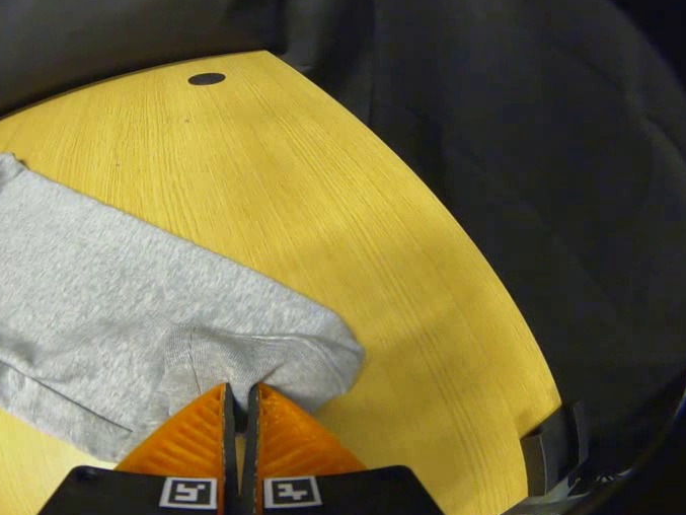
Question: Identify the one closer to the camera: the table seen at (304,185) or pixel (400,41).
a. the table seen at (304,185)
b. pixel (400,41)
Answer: a.

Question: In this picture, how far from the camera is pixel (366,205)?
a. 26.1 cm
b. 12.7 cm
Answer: a.

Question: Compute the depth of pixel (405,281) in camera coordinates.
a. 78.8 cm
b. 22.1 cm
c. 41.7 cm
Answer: b.

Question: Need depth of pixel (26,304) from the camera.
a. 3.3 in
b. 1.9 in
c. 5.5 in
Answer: c.

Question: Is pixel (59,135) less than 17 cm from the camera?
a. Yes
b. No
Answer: b.

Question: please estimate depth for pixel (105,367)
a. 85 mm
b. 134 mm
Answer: b.

